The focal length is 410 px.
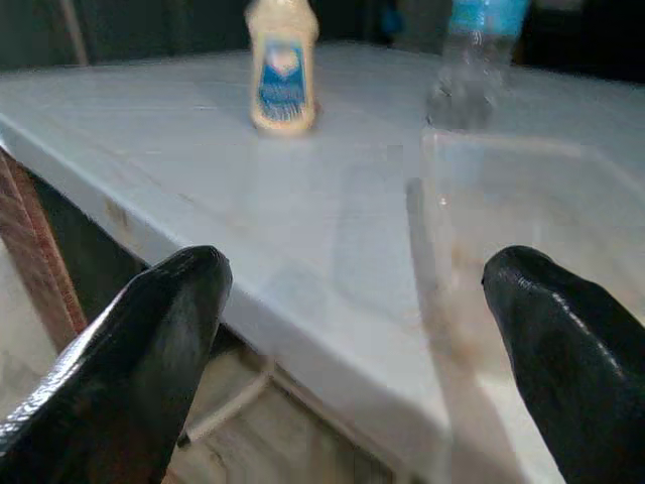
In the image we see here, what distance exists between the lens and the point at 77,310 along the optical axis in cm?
69.9

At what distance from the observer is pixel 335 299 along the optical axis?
196 millimetres

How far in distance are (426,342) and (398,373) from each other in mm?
22

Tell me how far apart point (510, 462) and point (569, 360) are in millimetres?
81

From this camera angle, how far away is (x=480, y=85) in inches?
14.61

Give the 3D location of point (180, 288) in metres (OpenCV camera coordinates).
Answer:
(-0.026, 0.009, 0.075)

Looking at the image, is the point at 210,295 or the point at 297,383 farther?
the point at 297,383

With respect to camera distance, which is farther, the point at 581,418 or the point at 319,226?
the point at 319,226

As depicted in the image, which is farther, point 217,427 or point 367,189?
point 217,427

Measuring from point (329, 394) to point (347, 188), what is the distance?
16.2 cm

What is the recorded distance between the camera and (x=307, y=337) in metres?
0.179

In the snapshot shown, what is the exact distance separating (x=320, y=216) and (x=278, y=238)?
0.122 feet

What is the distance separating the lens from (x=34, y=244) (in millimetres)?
638

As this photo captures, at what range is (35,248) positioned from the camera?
64.3 cm

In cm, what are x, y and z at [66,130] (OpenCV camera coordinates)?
(-24.5, -10.3, 39.1)

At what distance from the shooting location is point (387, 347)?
17.0cm

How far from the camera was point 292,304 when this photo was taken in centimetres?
19.3

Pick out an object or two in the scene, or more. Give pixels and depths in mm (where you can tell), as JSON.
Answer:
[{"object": "blue label", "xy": [280, 76], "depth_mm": 339}, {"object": "clear plastic container", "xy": [524, 223]}]
